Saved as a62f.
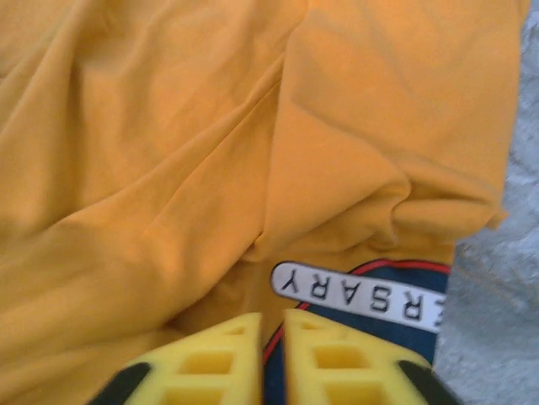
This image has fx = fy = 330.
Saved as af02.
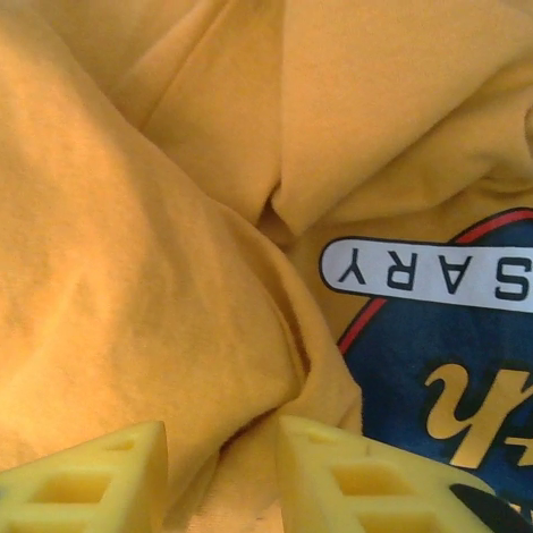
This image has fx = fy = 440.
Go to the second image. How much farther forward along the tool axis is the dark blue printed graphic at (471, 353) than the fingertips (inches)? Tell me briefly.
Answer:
Something like 1.3 inches.
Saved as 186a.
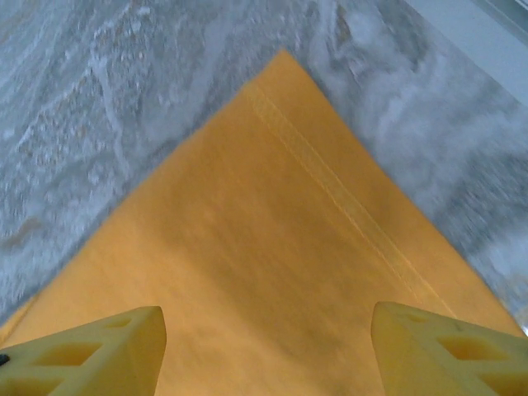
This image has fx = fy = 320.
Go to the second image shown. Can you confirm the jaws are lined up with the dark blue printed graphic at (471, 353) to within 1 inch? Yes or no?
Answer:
No.
